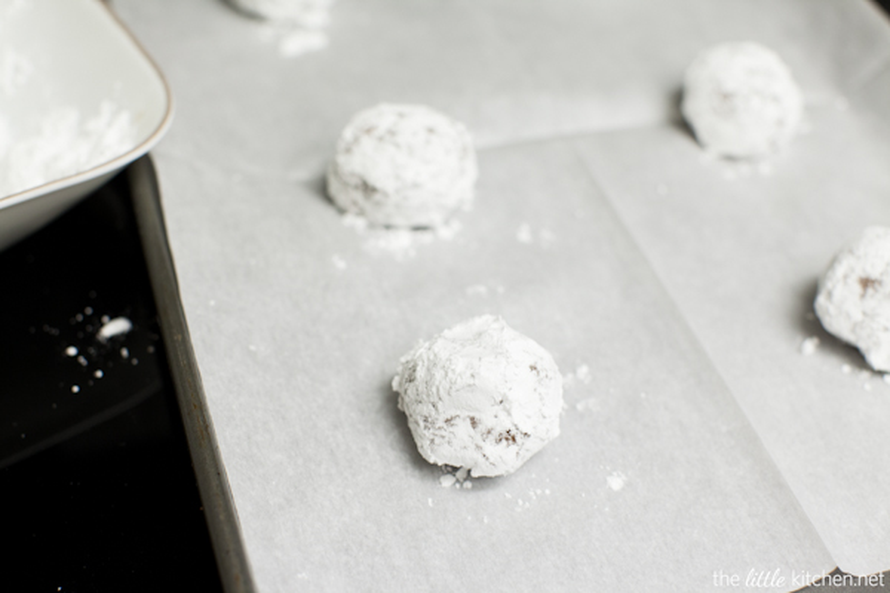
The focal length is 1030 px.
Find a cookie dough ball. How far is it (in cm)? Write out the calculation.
Pixel: (481, 396)
Edge pixels: (393, 381), (559, 411)
Apparent size = sqrt((559 - 393)^2 + (411 - 381)^2) = 169 px
Actual size: about 3.7 cm
Depth = focal length * actual size / apparent size = 1030 * 3.7 / 169 = 22.6 cm
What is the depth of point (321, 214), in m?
0.27
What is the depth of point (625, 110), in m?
0.32
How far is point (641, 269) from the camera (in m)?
0.28
